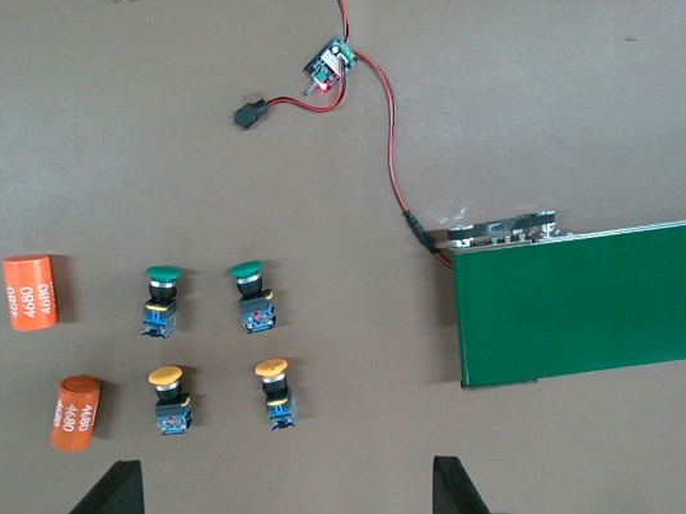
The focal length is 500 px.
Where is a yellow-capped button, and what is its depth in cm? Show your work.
Position in the image: (167, 374)
Edge pixels: (149, 376), (181, 376)
Apparent size = 181 − 149 = 32 px
Real size ≈ 3.9 cm
Distance from the camera = focal length × real size / apparent size = 500 × 3.9 / 32 = 60.9 cm
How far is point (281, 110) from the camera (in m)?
0.543
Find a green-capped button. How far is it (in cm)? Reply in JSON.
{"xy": [248, 269], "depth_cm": 55.8}
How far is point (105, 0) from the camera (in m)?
0.519
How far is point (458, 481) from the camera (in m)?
0.131
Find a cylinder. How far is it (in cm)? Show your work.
Position in the image: (28, 272)
Edge pixels: (25, 256), (35, 330)
Apparent size = √((35 − 25)² + (330 − 256)²) = 75 px
Real size ≈ 8.5 cm
Distance from the camera = focal length × real size / apparent size = 500 × 8.5 / 75 = 56.7 cm
